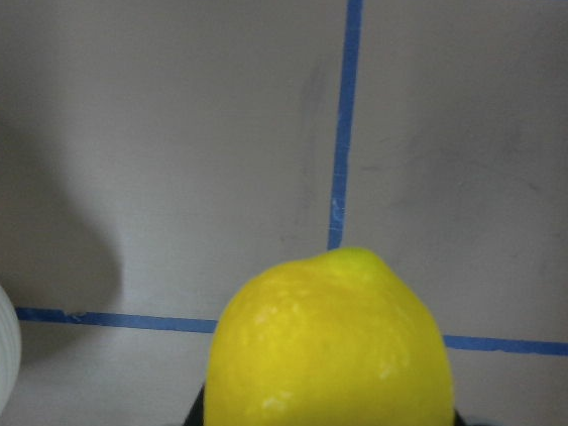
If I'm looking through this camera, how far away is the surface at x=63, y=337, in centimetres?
Depth: 33.7 centimetres.
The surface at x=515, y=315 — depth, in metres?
Roughly 0.332 metres from the viewpoint.
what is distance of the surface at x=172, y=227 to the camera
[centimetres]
About 32.3 centimetres.
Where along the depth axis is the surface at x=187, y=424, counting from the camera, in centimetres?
Its depth is about 11.5 centimetres.
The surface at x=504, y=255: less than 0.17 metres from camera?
no
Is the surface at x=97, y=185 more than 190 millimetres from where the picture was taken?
yes
